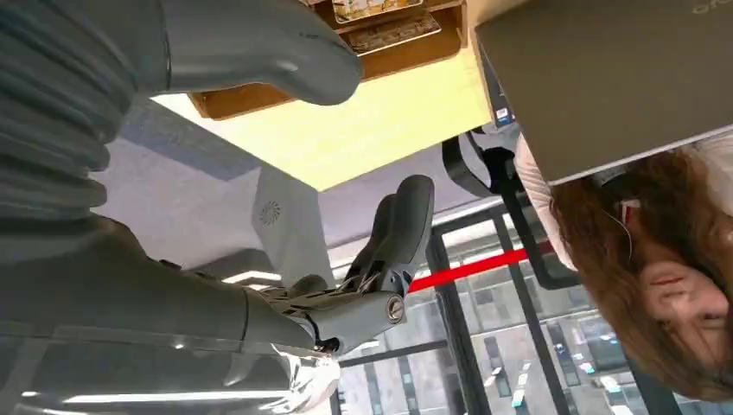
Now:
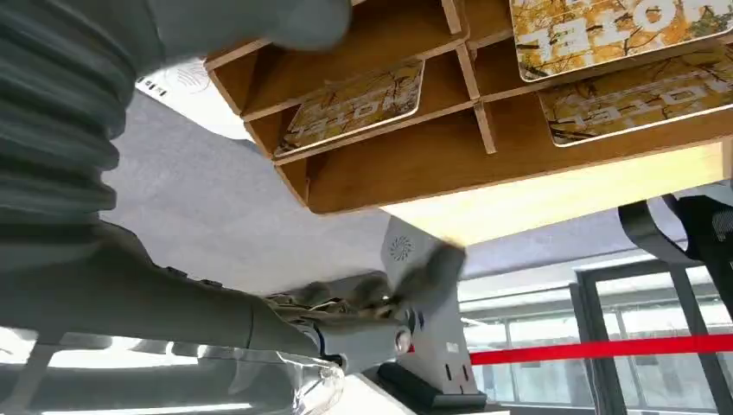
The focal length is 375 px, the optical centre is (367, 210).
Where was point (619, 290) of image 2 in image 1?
[461, 240]
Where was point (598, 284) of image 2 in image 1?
[444, 237]
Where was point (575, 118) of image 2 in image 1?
[365, 44]
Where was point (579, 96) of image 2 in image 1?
[368, 34]
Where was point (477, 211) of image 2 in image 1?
[334, 153]
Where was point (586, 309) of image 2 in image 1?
[436, 260]
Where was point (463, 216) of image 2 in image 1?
[323, 159]
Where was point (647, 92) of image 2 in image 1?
[395, 31]
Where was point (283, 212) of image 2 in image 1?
[138, 194]
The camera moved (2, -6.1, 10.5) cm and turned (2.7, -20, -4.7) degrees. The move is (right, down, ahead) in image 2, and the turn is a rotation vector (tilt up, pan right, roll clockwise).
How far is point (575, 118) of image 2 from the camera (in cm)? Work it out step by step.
In image 1: (365, 44)
Lens distortion: small
Without the rotation = (365, 44) rotated by (-2.7, 20, 4.7) degrees = (514, 60)
Parallax in x = 514 - 575 = -61 px
Pixels from centre = 514 - 367 = 147 px
Depth = (focal length * move right - pixels from centre * move ahead) / parallax = (375 * 2 - 147 * 10.5) / (-61) = (750 - 1543.5) / (-61) = -793.5 / (-61) = 13.0 cm
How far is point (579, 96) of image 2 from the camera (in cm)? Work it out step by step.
In image 1: (368, 34)
Lens distortion: small
Without the rotation = (368, 34) rotated by (-2.7, 20, 4.7) degrees = (518, 50)
Parallax in x = 518 - 579 = -61 px
Pixels from centre = 518 - 367 = 151 px
Depth = (focal length * move right - pixels from centre * move ahead) / parallax = (375 * 2 - 151 * 10.5) / (-61) = (750 - 1585.5) / (-61) = -835.5 / (-61) = 13.7 cm
